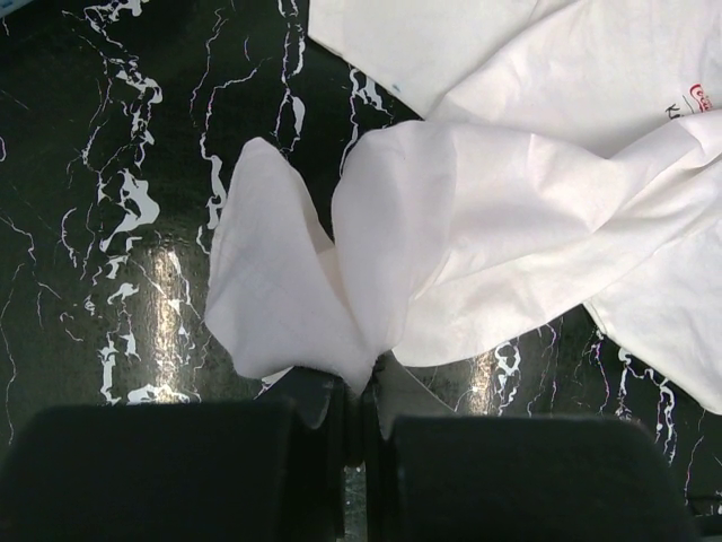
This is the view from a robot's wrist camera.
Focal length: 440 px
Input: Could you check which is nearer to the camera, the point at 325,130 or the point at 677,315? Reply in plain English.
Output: Comparing the point at 325,130 and the point at 677,315, the smaller distance from the camera belongs to the point at 325,130.
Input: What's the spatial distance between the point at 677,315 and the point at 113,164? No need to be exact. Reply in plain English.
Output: Between the point at 677,315 and the point at 113,164, the distance is 0.50 m.
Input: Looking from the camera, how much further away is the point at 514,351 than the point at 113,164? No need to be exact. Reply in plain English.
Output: In this image, the point at 514,351 is behind the point at 113,164 by roughly 0.09 m.
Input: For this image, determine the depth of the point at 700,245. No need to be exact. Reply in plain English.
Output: The scene depth at the point at 700,245 is 0.42 m.
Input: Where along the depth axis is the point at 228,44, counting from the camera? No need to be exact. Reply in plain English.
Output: From the lens, the point at 228,44 is about 0.31 m away.
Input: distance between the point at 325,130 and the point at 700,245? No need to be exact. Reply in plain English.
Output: The direct distance between the point at 325,130 and the point at 700,245 works out to 0.37 m.
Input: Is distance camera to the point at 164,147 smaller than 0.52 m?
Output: Yes.
